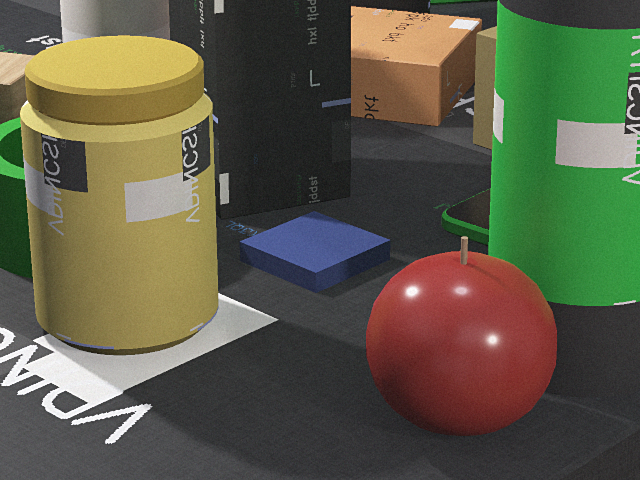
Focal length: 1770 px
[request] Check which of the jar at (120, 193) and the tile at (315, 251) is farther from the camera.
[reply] the tile
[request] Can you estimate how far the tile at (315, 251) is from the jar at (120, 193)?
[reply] 13.2cm
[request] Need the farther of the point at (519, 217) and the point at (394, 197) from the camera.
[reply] the point at (394, 197)
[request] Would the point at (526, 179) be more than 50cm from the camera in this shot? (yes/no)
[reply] yes
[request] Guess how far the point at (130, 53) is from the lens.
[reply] 71.9cm
